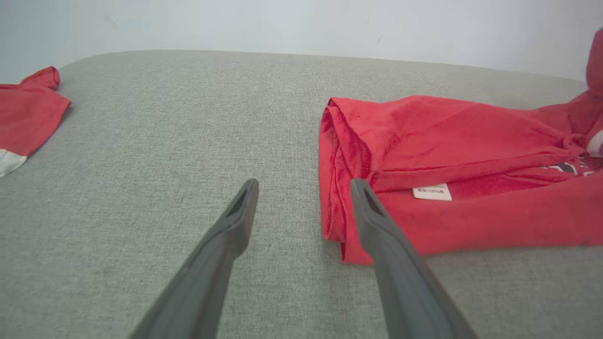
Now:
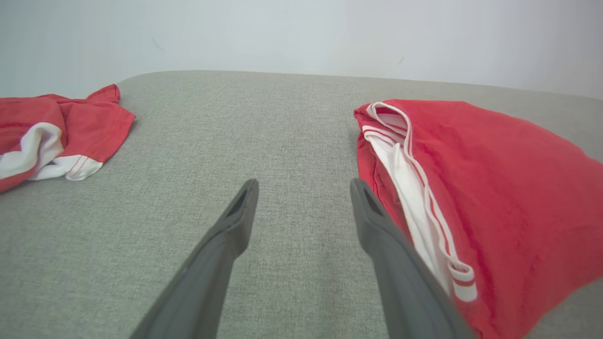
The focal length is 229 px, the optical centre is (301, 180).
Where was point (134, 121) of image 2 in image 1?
[68, 108]
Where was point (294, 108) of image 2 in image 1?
[253, 89]
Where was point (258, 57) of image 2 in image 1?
[226, 35]
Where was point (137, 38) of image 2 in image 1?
[90, 16]
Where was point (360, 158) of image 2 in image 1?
[321, 145]
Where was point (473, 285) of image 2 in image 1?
hidden
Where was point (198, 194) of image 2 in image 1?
[129, 190]
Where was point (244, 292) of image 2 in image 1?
hidden
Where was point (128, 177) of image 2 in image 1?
[53, 172]
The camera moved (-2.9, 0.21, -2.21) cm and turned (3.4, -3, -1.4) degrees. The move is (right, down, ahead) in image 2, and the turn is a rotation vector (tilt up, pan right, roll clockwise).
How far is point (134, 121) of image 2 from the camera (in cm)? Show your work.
Match in image 1: (68, 108)
Lens distortion: too large to triangulate
Estimated depth ≈ 26.0 cm
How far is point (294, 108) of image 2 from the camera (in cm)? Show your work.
Match in image 1: (253, 89)
Lens distortion: small
Without the rotation = (253, 89) rotated by (-3.4, 3, 1.4) degrees = (268, 104)
Parallax in x = 268 − 294 = -26 px
Pixels from centre = 268 − 301 = -33 px
Depth = (focal length × move right − pixels from centre × move ahead) / parallax = (229 × (-2.9) − (-33) × (-2.21)) / (-26) = (-664.1 − 72.93) / (-26) = -737.03 / (-26) = 28.3 cm
